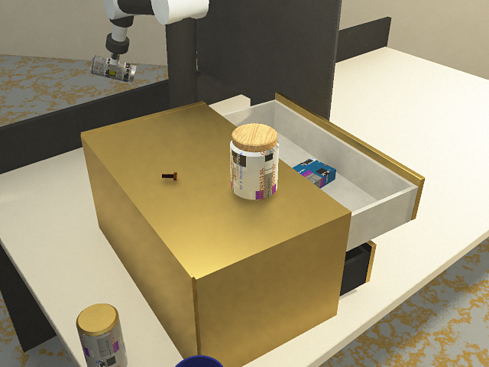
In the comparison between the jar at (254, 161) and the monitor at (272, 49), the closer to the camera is the jar.
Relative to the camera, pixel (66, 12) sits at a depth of 148.7 inches.
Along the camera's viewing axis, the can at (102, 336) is 31.0 inches out.
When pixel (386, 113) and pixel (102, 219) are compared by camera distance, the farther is pixel (386, 113).
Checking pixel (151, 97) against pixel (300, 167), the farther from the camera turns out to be pixel (151, 97).
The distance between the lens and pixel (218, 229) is 31.3 inches.
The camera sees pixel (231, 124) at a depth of 42.9 inches.
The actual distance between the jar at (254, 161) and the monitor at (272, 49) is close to 24.5 inches.
